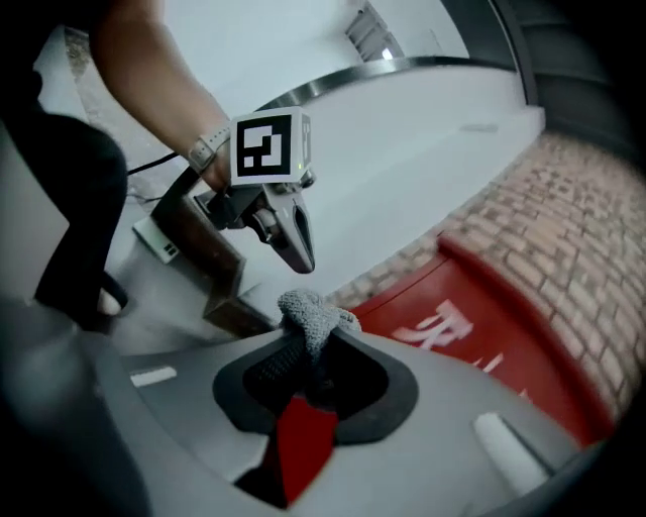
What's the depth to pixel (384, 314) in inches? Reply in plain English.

Along the camera's viewing axis, pixel (384, 314) is 6 inches out.

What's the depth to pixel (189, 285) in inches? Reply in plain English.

Along the camera's viewing axis, pixel (189, 285) is 16 inches out.

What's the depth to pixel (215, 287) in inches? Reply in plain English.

Along the camera's viewing axis, pixel (215, 287) is 19 inches out.

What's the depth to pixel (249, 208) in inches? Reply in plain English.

Along the camera's viewing axis, pixel (249, 208) is 6 inches out.

